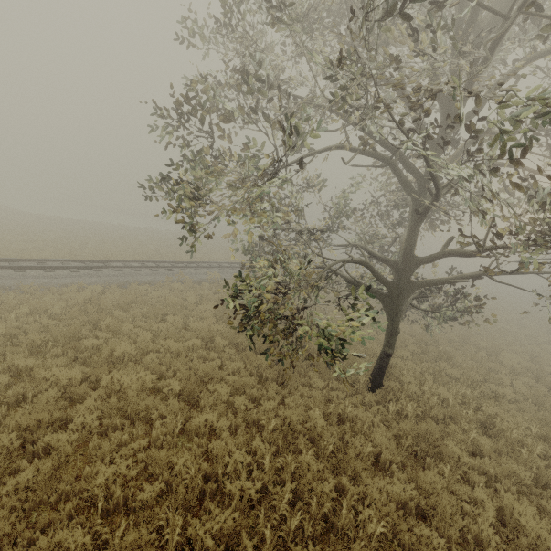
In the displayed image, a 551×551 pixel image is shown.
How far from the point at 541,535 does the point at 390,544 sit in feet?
9.52

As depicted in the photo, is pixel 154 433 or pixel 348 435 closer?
pixel 154 433

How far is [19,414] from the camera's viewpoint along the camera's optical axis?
5.68 m

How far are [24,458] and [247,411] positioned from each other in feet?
15.2

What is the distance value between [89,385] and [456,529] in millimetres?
8399

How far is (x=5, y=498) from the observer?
14.6ft

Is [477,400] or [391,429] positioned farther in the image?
[477,400]

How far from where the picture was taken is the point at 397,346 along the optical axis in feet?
46.4

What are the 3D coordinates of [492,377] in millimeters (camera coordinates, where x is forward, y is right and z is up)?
(12207, 8853, -4179)

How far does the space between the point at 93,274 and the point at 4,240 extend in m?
12.0

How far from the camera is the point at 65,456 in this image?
17.5 feet

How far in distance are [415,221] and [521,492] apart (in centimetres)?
707

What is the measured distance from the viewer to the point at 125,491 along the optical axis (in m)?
4.91

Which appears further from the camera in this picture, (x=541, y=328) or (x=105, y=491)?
(x=541, y=328)

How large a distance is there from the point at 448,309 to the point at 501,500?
6.92 meters

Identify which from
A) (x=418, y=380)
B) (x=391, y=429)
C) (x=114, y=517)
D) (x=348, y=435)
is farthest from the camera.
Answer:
(x=418, y=380)

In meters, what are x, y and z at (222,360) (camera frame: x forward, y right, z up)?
(9.88, -1.79, -2.86)

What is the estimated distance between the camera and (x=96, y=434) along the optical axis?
20.6 feet

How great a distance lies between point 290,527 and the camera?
15.8ft

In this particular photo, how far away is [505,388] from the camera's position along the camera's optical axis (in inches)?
432

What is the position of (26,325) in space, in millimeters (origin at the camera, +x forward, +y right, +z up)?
(9620, -8270, -1669)

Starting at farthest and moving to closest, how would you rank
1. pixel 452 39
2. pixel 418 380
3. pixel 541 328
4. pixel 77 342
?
pixel 541 328 → pixel 418 380 → pixel 77 342 → pixel 452 39
